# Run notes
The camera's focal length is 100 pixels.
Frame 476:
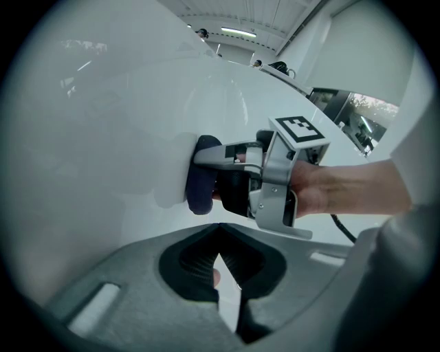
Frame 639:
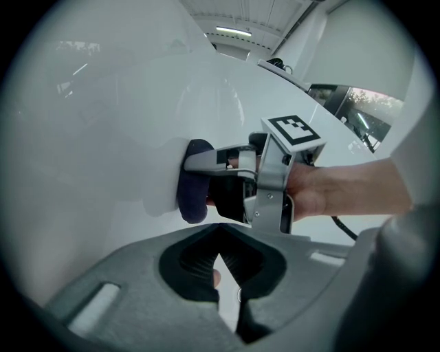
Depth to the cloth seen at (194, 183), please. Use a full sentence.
The distance from the camera to the cloth seen at (194, 183) is 15.1 cm.

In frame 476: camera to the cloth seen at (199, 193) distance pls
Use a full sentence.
From the lens, the cloth seen at (199, 193) is about 16.1 cm away.

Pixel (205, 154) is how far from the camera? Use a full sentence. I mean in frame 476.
Measured from the camera, pixel (205, 154) is 15.6 cm away.

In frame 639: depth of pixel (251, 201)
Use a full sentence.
The depth at pixel (251, 201) is 10.6 cm.

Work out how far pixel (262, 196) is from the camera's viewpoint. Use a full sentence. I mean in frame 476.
The estimated depth of pixel (262, 196) from the camera is 10.4 cm.

